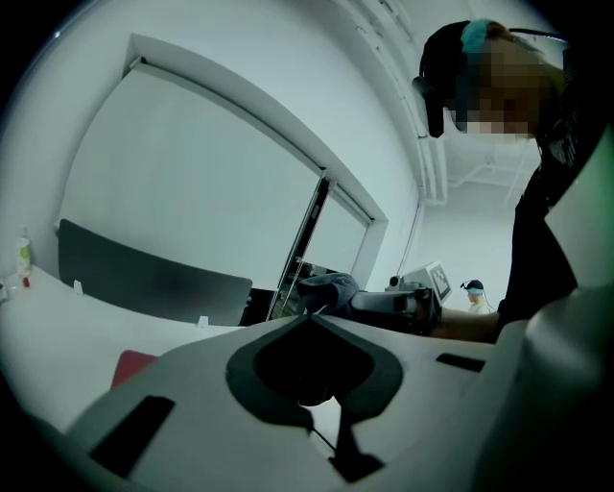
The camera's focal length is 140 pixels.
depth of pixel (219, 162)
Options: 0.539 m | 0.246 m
0.539 m
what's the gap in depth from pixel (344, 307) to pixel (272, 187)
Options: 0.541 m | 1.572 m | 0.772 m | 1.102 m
0.541 m
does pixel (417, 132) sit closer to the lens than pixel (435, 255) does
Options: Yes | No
Yes
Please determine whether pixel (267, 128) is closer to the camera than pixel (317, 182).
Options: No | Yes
Yes
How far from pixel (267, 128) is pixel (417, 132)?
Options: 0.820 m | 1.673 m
1.673 m
